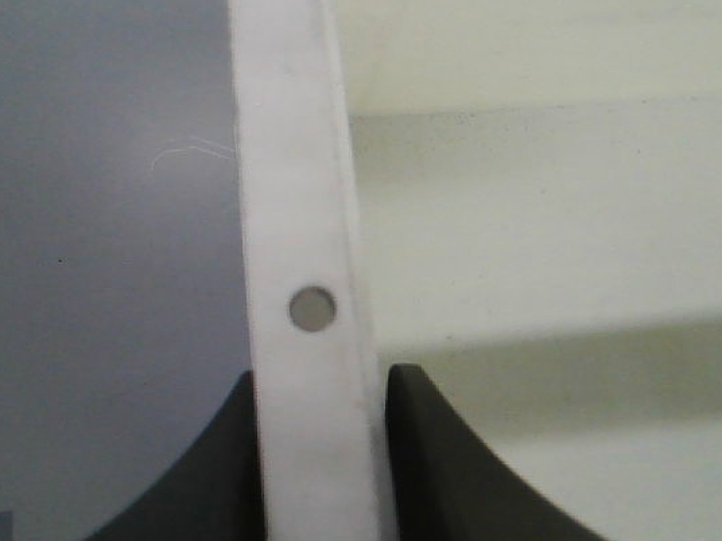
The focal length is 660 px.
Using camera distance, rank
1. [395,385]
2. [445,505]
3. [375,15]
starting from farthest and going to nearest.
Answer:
[375,15], [395,385], [445,505]

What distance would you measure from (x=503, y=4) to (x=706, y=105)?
9.09 inches

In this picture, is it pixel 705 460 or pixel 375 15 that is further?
pixel 705 460

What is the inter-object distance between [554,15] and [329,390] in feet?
0.634

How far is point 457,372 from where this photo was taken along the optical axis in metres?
0.313

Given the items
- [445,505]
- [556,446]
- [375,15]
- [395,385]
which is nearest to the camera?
[445,505]

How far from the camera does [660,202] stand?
369mm

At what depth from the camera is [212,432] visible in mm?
94

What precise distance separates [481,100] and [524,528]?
0.903 ft

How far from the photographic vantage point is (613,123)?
1.235 feet

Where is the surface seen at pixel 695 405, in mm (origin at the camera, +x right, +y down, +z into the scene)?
(163, 66, 341)

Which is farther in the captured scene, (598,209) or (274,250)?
(598,209)

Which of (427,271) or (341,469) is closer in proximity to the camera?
(341,469)

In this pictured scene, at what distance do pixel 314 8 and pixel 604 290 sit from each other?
0.915 ft

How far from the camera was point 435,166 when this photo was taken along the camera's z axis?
1.127 feet

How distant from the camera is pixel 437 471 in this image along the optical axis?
8.6 centimetres

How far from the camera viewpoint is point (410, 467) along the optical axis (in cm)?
9.8

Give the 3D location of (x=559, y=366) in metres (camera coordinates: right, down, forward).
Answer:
(0.094, 0.046, 0.327)

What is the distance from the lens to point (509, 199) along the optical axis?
1.141 feet

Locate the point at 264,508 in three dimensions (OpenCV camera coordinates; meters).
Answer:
(-0.013, 0.031, 0.089)

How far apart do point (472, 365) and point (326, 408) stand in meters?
0.231

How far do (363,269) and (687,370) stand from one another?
30.6 cm

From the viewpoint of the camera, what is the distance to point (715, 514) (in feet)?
1.026
